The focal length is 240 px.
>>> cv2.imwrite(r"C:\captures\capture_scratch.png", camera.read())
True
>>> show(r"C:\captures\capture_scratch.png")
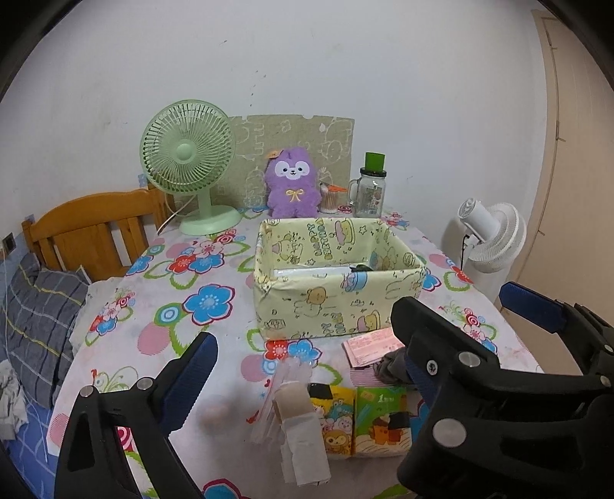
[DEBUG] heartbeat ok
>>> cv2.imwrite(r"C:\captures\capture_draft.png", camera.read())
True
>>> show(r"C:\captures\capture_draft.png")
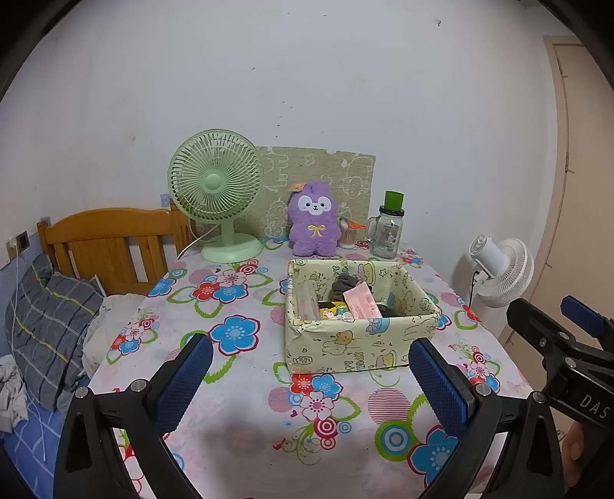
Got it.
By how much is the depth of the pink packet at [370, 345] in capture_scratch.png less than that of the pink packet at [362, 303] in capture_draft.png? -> 7.2 cm
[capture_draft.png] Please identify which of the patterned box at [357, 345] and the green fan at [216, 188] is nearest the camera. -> The patterned box
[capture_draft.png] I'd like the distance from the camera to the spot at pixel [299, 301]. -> About 31.6 cm
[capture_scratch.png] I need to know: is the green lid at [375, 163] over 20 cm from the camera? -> Yes
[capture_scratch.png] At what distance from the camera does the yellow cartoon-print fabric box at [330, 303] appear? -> About 24.8 cm
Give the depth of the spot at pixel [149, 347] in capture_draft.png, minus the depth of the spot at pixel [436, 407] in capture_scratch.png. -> 25.5 cm
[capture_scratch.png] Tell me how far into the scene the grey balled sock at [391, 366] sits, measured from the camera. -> About 20.9 cm
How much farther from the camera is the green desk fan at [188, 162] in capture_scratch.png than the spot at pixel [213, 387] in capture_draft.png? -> 13.6 cm
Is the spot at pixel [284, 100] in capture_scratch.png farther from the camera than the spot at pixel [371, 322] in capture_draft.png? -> Yes
